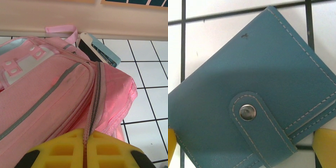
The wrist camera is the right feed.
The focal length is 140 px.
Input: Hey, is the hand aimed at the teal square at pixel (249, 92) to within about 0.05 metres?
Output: Yes.
